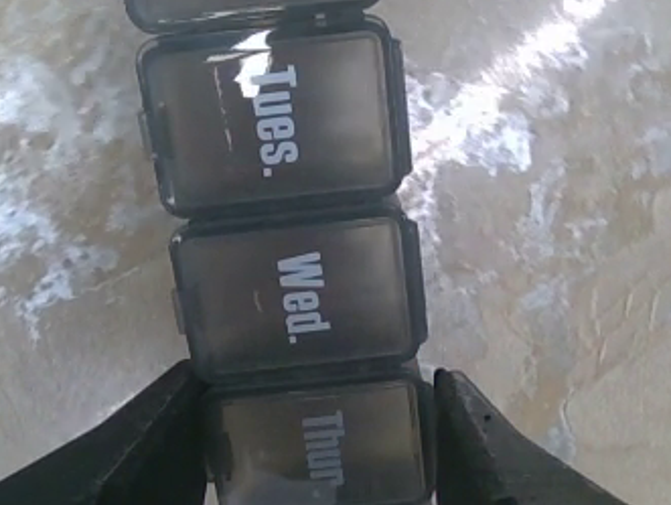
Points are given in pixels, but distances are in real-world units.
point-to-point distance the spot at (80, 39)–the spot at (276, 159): 5.3cm
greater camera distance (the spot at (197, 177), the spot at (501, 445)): the spot at (197, 177)
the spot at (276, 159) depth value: 12.2cm
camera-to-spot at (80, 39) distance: 14.8cm
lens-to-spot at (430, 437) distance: 13.8cm
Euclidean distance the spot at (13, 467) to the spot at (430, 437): 9.2cm
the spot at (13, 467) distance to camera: 17.0cm
